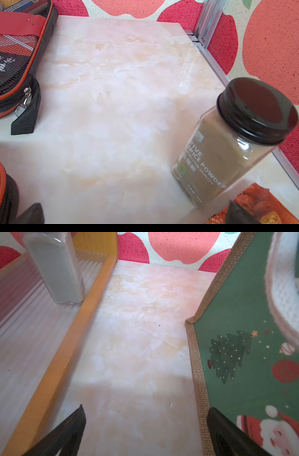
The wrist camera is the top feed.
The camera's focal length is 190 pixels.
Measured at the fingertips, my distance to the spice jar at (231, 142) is 7cm.
